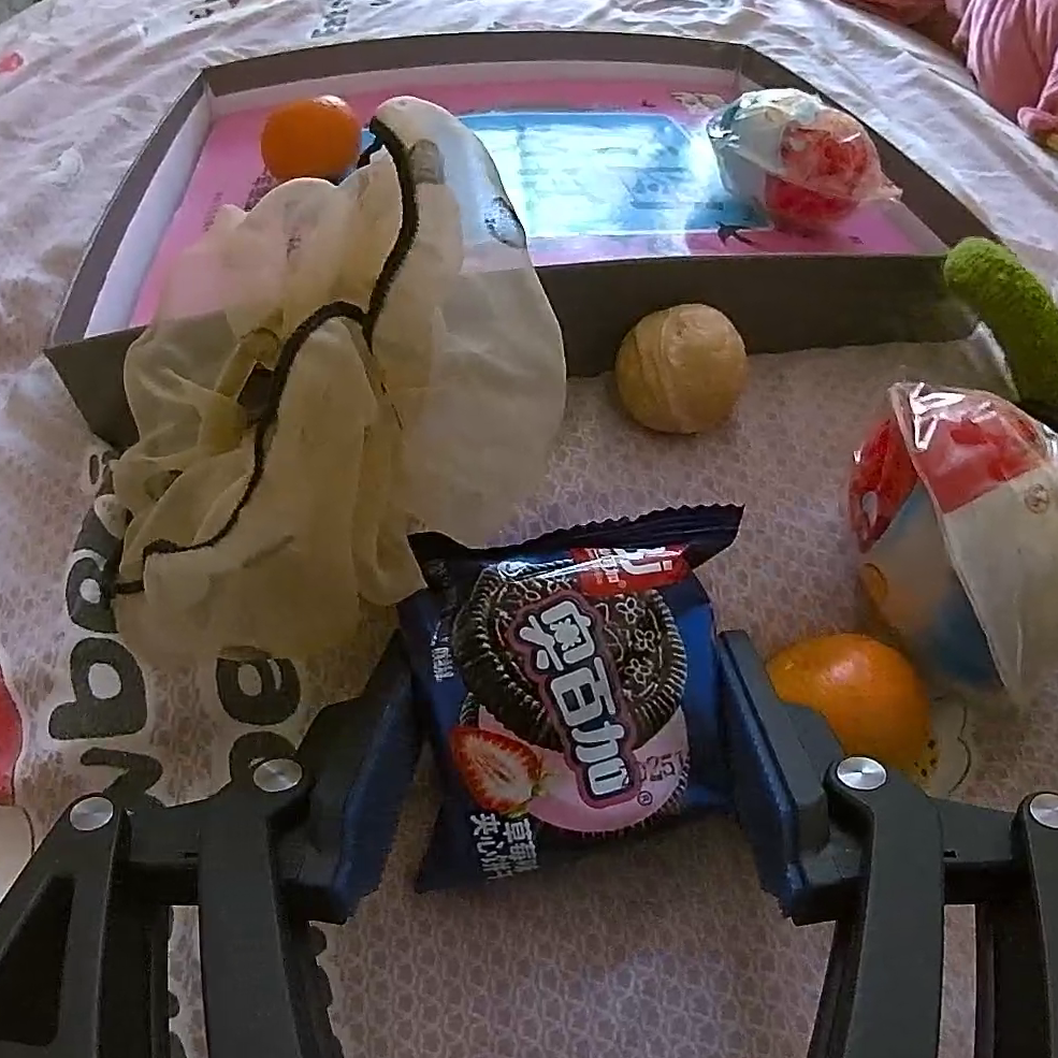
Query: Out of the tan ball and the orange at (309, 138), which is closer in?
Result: the tan ball
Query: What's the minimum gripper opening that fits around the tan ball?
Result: 3.2 cm
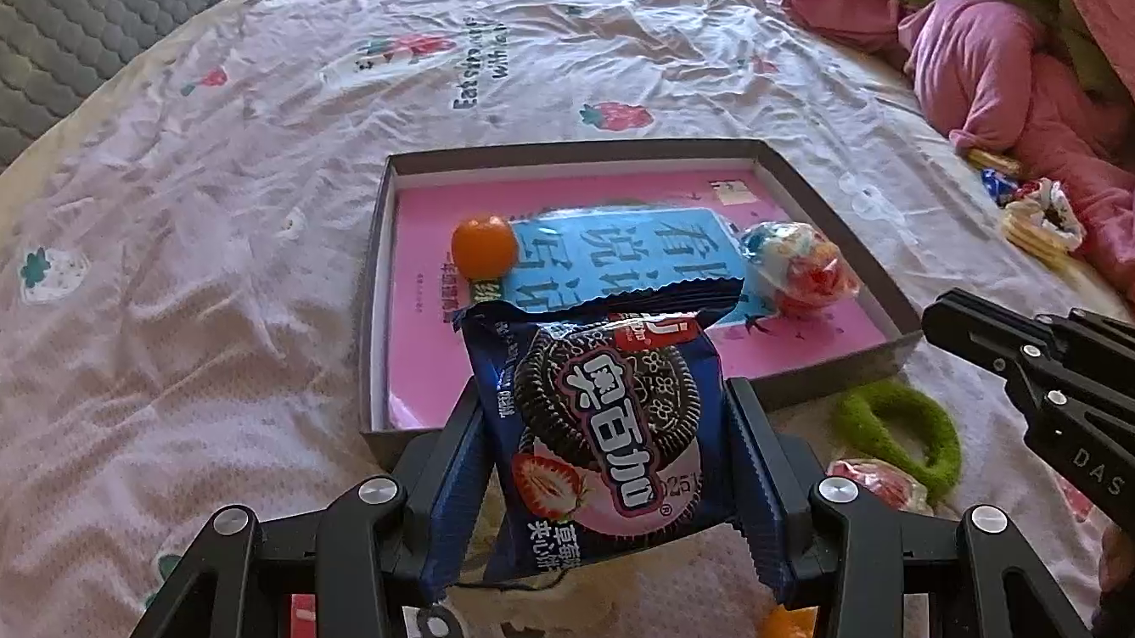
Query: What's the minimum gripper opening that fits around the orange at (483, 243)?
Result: 3.8 cm
